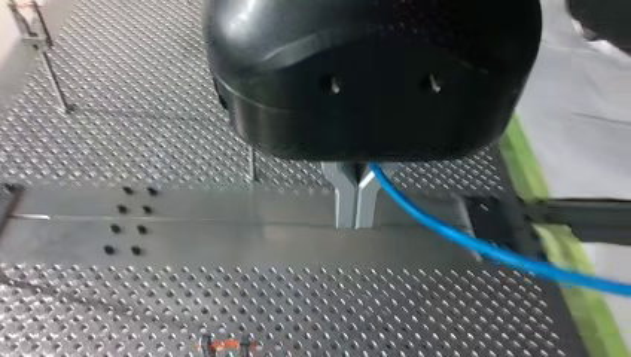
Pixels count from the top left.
Question: depth of the spot at pixel (290, 185)
Roughly is fine. Write numbers in words.
Answer: Sixty-two centimetres.

Question: Looking at this photo, is the spot at pixel (284, 204) or the spot at pixel (561, 142) farther from where the picture was taken?
Answer: The spot at pixel (561, 142).

Question: In this picture, how far from the camera is the spot at pixel (343, 259)? Roughly is fine. Write numbers in words.
Answer: Fifty-five centimetres.

Question: Checking: how far is the spot at pixel (279, 249) from my camera right now? Roughly is fine. Write numbers in words.
Answer: Fifty-five centimetres.

Question: How far from the camera would you say the spot at pixel (253, 311) is? Roughly is fine. Write numbers in words.
Answer: Fifty centimetres.

